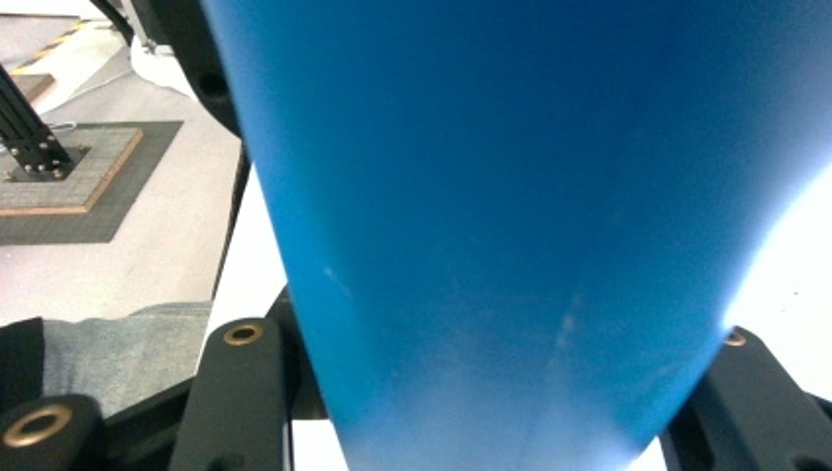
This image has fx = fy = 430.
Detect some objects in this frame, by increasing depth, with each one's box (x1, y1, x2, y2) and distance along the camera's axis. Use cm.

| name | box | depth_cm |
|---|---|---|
| gray fabric | [43, 302, 210, 416] | 30.4 |
| gray mat | [0, 122, 182, 245] | 115.4 |

